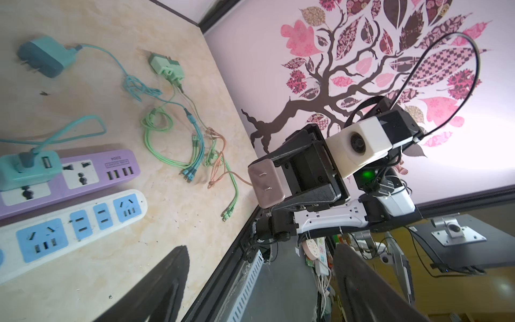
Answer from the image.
If the plug at (58, 61) were pushed to the right in the image, would it end up nearer the photo's centre?
Yes.
Judging by the camera image, is 'the gripper is not to the left of the purple power strip at (92, 172)' true or false?
True.
If you crop this photo from the bottom edge upward, is the plug at (58, 61) the last of the two to be cut away, compared with the purple power strip at (92, 172)?
Yes.
